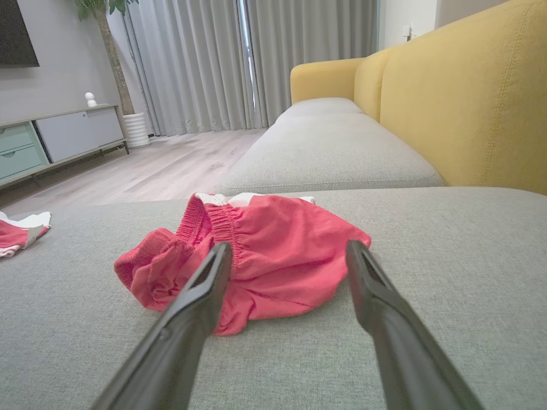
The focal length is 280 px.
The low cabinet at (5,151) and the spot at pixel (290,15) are 300.8 centimetres apart.
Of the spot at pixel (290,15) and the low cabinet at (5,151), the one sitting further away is the spot at pixel (290,15).
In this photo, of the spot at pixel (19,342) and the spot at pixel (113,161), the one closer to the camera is the spot at pixel (19,342).
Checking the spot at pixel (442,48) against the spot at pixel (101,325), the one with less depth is the spot at pixel (101,325).
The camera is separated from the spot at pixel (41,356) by 21.9 centimetres.
